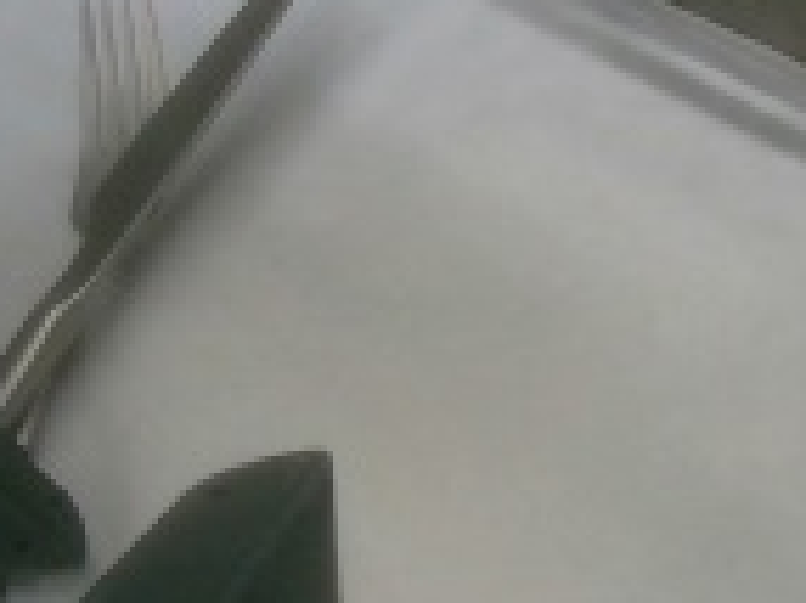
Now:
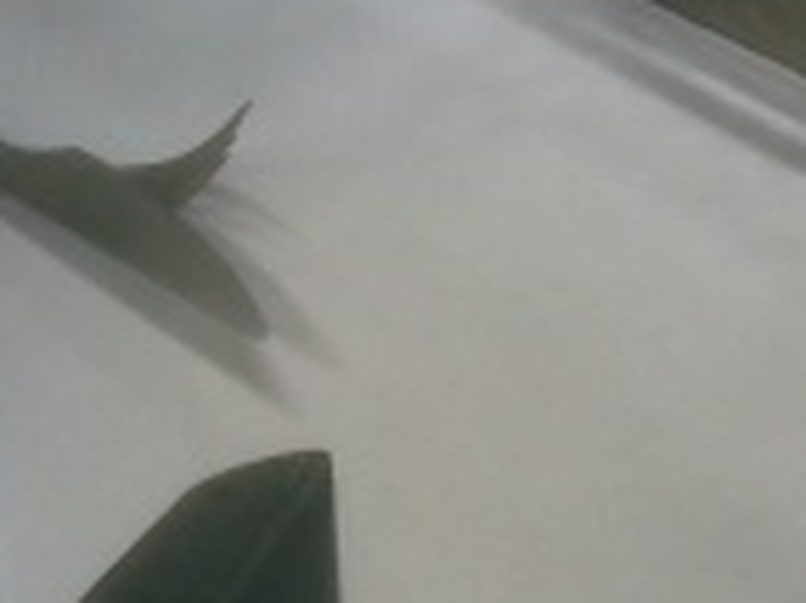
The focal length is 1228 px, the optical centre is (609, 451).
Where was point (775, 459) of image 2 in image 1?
[764, 442]
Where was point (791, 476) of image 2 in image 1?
[781, 458]
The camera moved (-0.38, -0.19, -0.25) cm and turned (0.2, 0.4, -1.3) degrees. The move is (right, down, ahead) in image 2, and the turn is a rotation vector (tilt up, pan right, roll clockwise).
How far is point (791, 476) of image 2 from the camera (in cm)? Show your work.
Match in image 1: (781, 458)
Lens distortion: small
With the camera's turn undone = (781, 458) rotated by (-0.2, -0.4, 1.3) degrees = (772, 466)
Shift in x = 772 - 791 = -19 px
Pixels from centre = 772 - 609 = 163 px
Depth = (focal length * move right - pixels from centre * move ahead) / shift = (1228 * (-0.38) - 163 * (-0.25)) / (-19) = (-466.64 - (-40.75)) / (-19) = -425.89 / (-19) = 22.4 cm
